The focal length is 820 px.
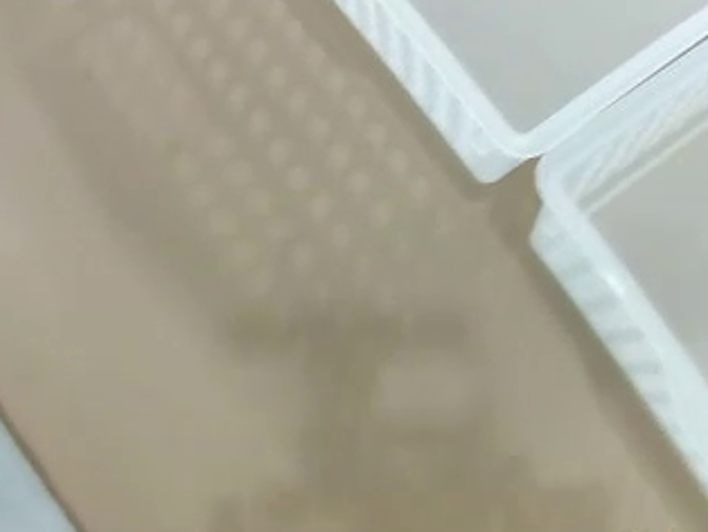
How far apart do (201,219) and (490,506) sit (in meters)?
0.133

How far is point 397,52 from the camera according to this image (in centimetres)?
24.4

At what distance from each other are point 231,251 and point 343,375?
55mm

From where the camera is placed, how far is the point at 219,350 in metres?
0.260

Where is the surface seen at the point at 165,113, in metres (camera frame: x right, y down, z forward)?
(-0.064, -0.053, 0.273)

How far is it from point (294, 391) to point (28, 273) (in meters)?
0.098

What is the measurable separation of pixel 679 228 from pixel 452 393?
104mm

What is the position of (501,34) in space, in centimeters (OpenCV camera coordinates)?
(5.4, -8.6, 29.2)

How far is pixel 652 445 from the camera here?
26.4 centimetres

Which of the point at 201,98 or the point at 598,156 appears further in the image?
the point at 201,98

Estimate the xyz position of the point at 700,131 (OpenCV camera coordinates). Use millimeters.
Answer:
(130, -53, 289)

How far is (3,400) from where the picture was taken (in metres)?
0.250

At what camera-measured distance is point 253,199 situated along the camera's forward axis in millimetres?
269

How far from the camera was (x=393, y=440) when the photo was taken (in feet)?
0.846

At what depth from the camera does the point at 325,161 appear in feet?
0.896

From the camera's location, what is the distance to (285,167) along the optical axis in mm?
272

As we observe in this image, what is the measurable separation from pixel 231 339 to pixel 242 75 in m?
0.091

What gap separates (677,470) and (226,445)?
154mm

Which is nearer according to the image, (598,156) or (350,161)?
(598,156)

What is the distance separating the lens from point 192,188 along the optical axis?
10.59 inches
